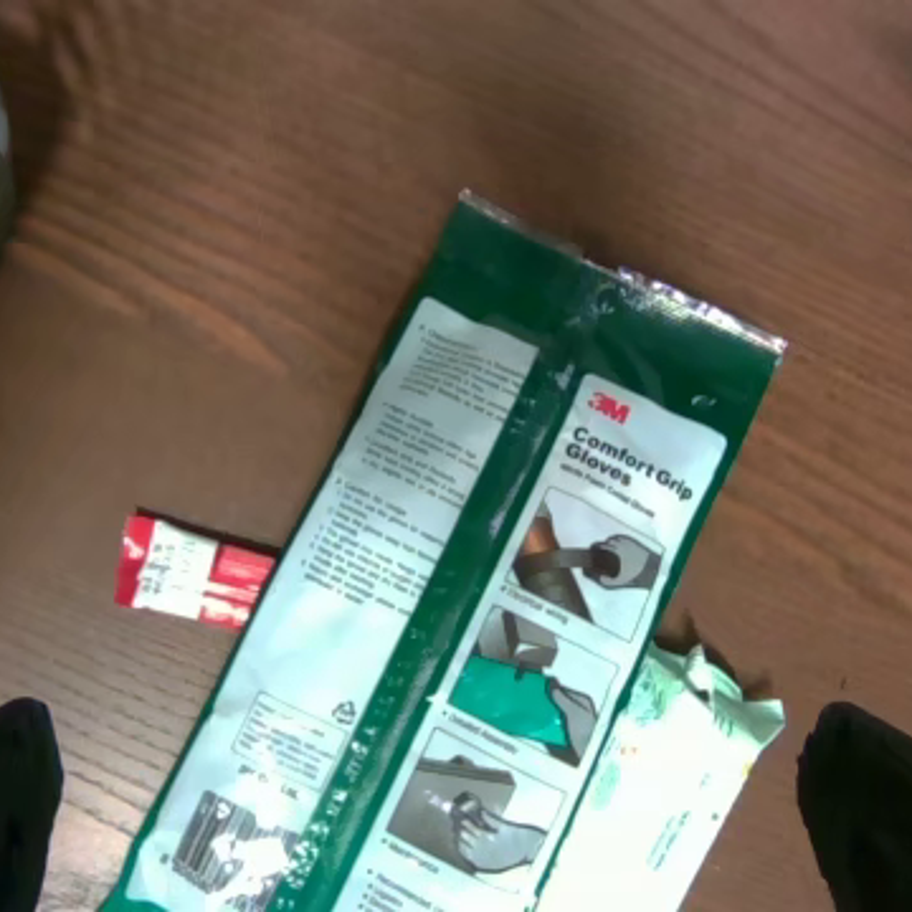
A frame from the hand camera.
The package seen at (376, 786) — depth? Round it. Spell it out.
twenty-eight centimetres

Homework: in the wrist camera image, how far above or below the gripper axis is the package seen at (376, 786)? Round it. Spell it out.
down by fifteen centimetres

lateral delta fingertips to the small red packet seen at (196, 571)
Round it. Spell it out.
left by nine centimetres

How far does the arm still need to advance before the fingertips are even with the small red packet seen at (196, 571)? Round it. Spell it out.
nineteen centimetres

